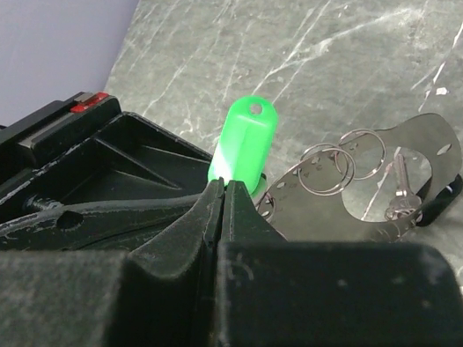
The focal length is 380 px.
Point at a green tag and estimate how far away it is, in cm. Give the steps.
Location: (246, 140)
Edges: (221, 134), (268, 150)
Size in the image = sqrt((268 - 221)**2 + (150 - 134)**2) = 50 px
Real size ~ 2.2 cm
Distance from the camera = focal length * real size / size in the image = 380 * 2.2 / 50 = 16.7 cm
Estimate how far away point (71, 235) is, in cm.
14.5
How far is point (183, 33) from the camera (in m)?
0.527
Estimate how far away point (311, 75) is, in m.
0.370
